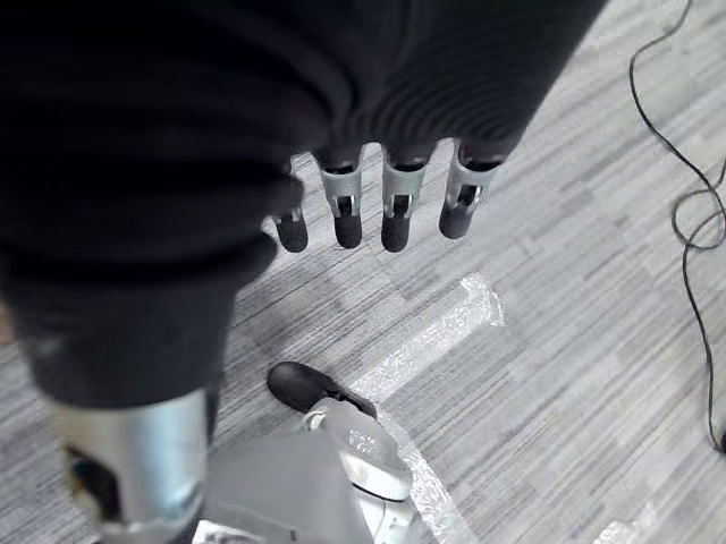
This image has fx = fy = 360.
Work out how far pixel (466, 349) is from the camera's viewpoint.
~24.1 inches.
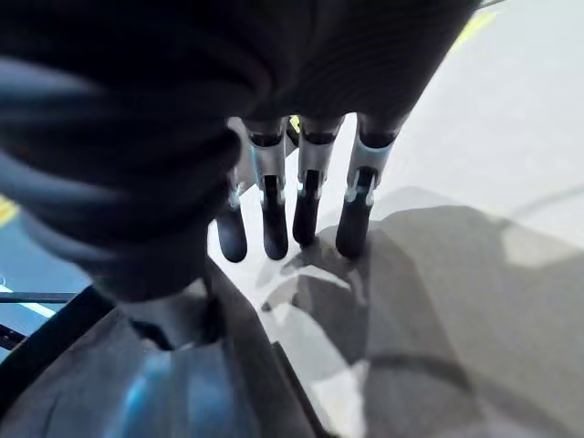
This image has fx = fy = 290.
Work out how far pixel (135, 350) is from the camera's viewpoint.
~4.5 inches.
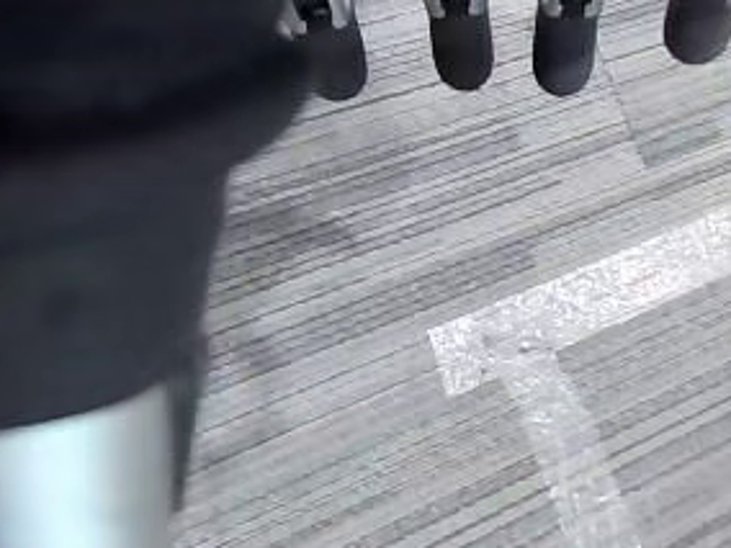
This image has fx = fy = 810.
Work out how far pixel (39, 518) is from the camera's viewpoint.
~3.1 inches.
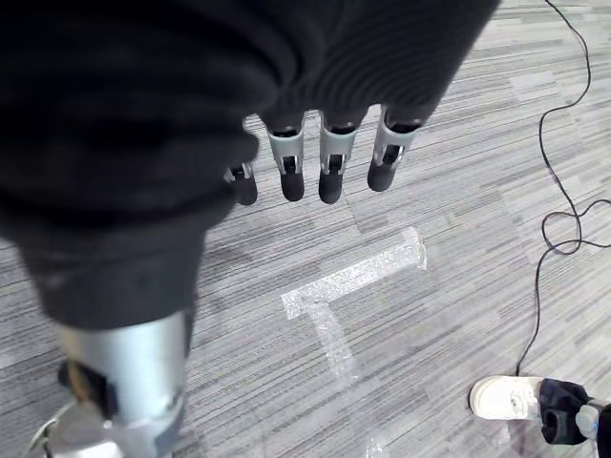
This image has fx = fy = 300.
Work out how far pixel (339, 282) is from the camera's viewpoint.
~25.1 inches.
